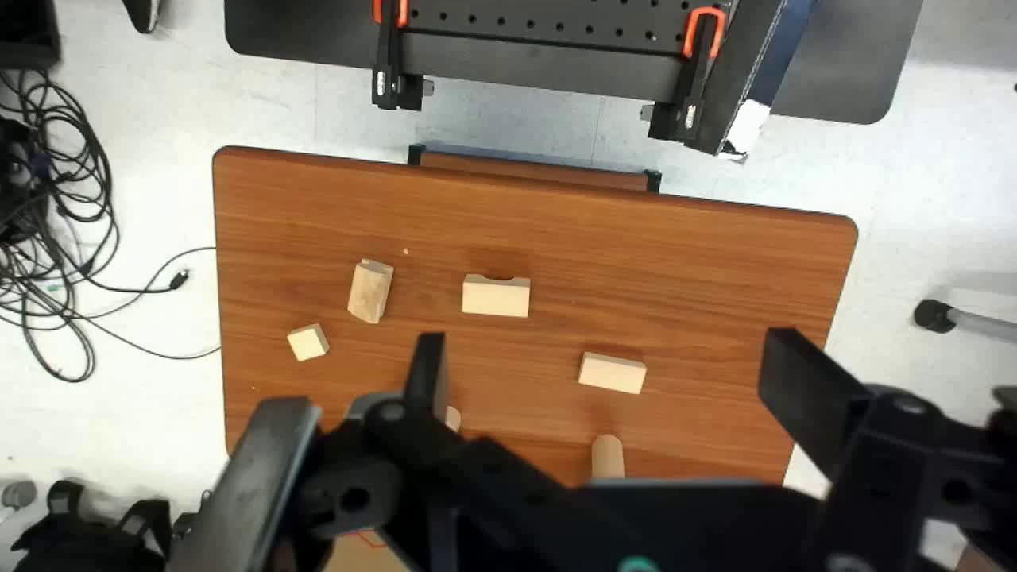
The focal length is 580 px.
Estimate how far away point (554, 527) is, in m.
0.077
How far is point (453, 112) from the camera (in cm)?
125.7
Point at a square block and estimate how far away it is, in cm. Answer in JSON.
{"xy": [609, 372], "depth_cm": 56.6}
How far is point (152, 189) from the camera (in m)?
1.346
